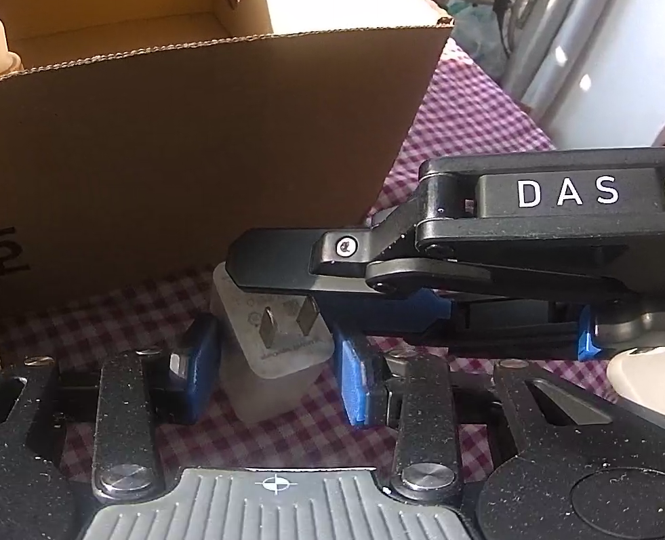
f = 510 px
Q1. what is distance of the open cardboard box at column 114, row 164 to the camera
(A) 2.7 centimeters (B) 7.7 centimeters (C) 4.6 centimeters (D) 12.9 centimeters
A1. D

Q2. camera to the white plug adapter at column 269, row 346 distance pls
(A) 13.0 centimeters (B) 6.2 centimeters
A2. A

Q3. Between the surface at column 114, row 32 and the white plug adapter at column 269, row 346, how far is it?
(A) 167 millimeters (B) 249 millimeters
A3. B

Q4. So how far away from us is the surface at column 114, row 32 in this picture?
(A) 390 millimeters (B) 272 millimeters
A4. B

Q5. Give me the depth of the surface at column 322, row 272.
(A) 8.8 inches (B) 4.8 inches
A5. B

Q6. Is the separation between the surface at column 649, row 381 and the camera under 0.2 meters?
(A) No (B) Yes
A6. B

